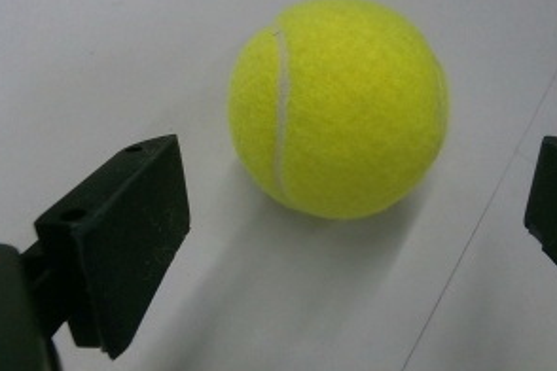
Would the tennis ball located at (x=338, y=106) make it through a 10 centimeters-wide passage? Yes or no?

yes

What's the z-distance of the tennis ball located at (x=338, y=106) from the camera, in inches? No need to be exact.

4

